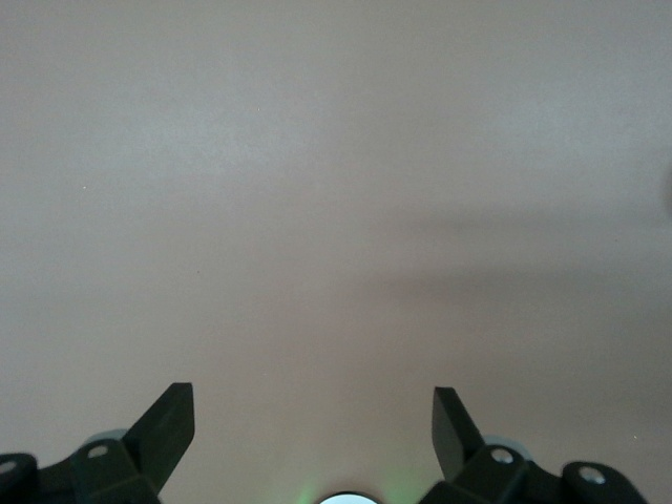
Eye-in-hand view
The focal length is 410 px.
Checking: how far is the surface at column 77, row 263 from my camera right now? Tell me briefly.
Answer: About 0.620 m from the camera.
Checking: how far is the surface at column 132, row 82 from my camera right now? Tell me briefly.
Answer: About 0.571 m from the camera.
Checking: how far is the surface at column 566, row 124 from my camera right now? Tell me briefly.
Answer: About 0.576 m from the camera.
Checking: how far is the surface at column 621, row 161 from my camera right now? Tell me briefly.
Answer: About 0.586 m from the camera.
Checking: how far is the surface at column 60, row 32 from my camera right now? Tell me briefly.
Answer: About 0.559 m from the camera.
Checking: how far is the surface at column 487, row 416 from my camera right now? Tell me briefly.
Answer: About 0.661 m from the camera.
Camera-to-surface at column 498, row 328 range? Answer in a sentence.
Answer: That's 0.633 m.
